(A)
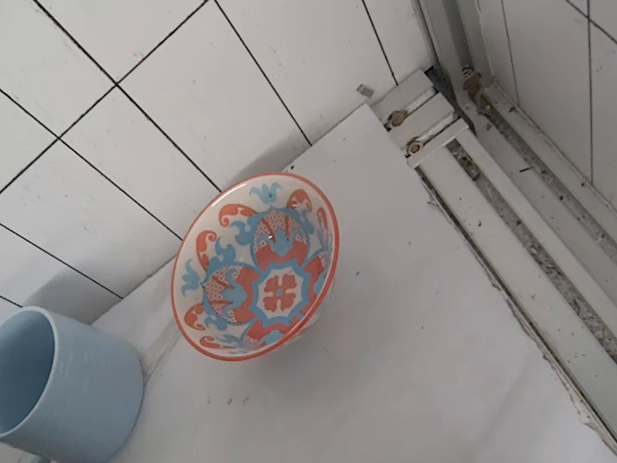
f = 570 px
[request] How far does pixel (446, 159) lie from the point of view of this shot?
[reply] 414 mm
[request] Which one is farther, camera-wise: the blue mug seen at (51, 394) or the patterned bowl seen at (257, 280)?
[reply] The patterned bowl
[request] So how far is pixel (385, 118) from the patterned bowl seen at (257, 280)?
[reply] 150 mm
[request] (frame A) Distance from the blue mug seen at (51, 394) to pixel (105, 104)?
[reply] 178 mm
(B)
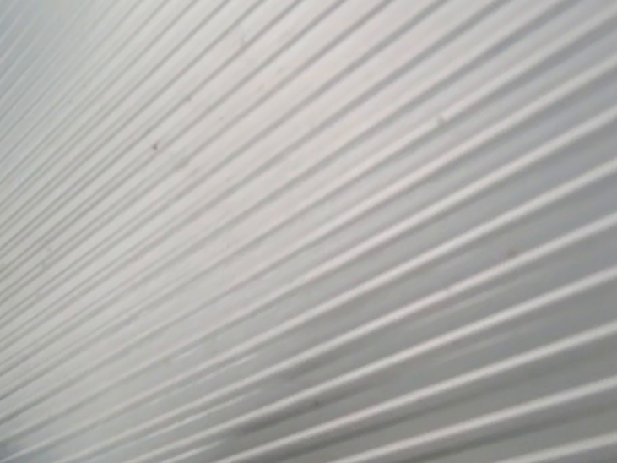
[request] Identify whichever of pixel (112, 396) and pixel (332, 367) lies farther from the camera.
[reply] Pixel (112, 396)
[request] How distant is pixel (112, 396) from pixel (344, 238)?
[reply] 53 mm
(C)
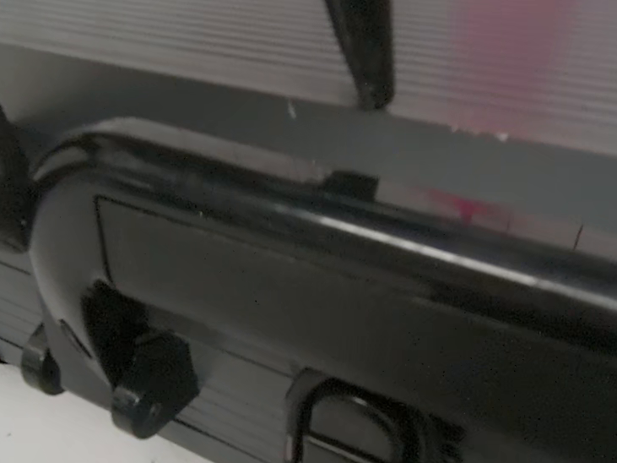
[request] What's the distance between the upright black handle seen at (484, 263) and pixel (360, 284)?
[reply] 15 mm
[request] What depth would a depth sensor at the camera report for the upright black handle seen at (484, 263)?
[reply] 67 mm
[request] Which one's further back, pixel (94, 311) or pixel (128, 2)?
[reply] Pixel (128, 2)
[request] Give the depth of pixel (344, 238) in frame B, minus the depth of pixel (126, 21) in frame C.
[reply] -56 mm
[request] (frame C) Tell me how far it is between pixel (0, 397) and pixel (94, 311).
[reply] 97 mm
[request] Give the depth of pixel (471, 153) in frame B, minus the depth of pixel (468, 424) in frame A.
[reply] -237 mm
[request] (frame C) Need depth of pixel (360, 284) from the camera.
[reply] 73 mm
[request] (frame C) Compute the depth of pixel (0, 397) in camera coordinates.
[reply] 169 mm
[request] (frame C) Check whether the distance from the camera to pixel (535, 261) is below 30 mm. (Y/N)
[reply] N
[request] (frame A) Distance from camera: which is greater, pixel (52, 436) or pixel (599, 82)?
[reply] Pixel (52, 436)
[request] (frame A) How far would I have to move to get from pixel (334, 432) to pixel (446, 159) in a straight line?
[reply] 192 mm
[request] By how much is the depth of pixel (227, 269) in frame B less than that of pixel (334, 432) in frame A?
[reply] 252 mm
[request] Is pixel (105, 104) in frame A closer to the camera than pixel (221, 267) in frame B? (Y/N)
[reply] N
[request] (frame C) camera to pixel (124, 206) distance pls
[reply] 85 mm
